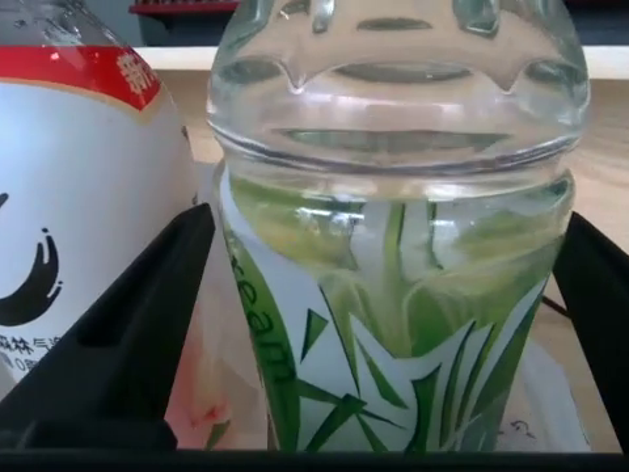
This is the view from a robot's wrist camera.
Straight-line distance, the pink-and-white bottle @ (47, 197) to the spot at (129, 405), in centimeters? 5.1 cm
